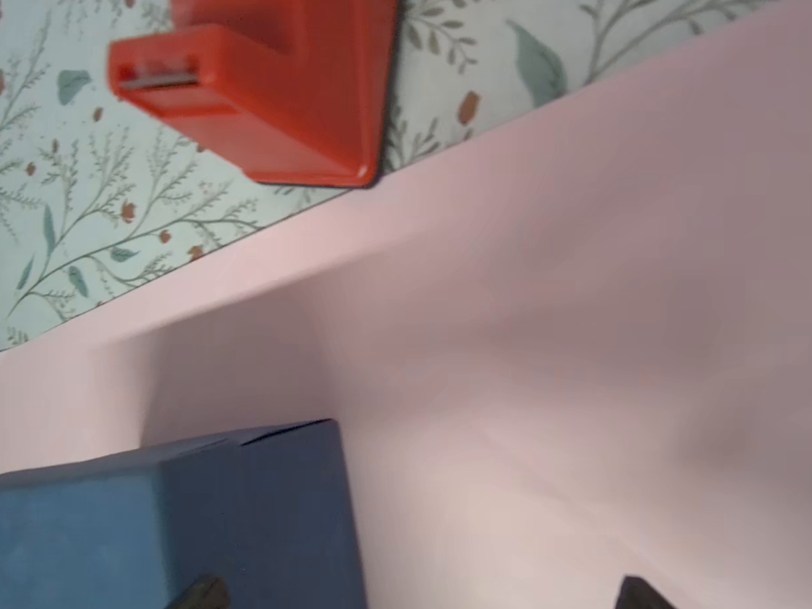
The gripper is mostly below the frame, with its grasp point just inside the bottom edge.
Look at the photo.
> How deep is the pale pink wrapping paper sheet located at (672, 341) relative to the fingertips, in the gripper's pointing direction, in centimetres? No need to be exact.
Approximately 5cm.
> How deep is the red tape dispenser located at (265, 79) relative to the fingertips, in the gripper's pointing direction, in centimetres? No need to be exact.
Approximately 7cm.
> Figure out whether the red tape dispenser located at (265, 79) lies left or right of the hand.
Left.
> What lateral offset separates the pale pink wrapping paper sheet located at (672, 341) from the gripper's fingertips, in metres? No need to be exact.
0.07m to the right.
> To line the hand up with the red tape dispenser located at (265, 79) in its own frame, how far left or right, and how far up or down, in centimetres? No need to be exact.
4cm to the left / 10cm up.
